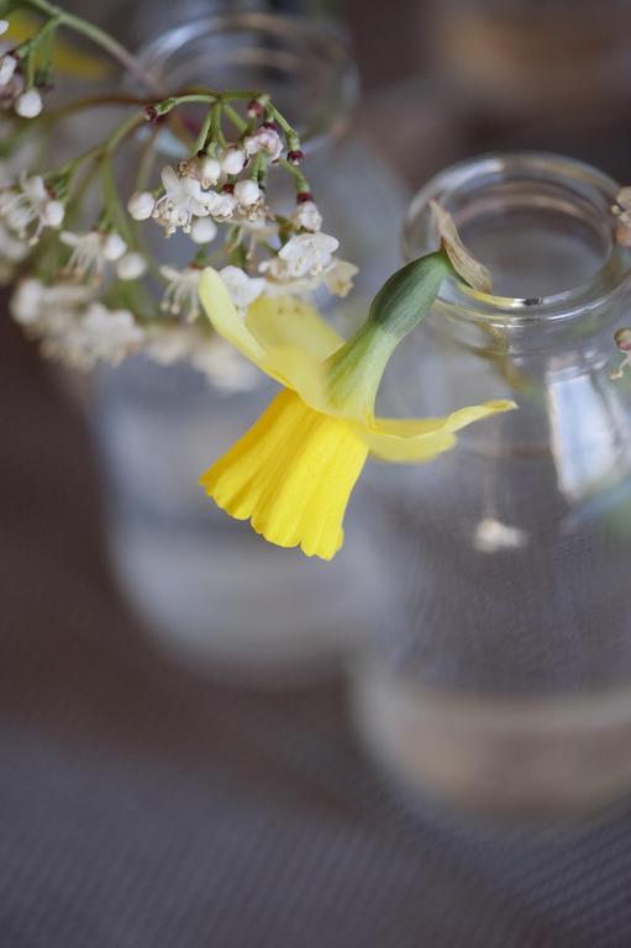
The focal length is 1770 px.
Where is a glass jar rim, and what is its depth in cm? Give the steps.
Pixel: (275, 30)
Edge pixels: (162, 32), (357, 79)
Apparent span = √((357 − 162)² + (79 − 32)²) = 201 px
Actual span ≈ 3.9 cm
Depth = focal length × actual span / apparent span = 1770 × 3.9 / 201 = 34.3 cm
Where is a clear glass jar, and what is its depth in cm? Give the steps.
Pixel: (198, 419)
Edge pixels: (213, 670), (282, 19)
Apparent span = √((282 − 213)² + (670 − 19)²) = 655 px
Actual span ≈ 15.6 cm
Depth = focal length × actual span / apparent span = 1770 × 15.6 / 655 = 42.2 cm
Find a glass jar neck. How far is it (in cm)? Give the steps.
Pixel: (264, 66)
Edge pixels: (151, 41), (358, 88)
Apparent span = √((358 − 151)² + (88 − 41)²) = 212 px
Actual span ≈ 4.2 cm
Depth = focal length × actual span / apparent span = 1770 × 4.2 / 212 = 35.1 cm
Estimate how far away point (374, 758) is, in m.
0.40
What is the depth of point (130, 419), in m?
0.41
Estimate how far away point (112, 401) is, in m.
0.41
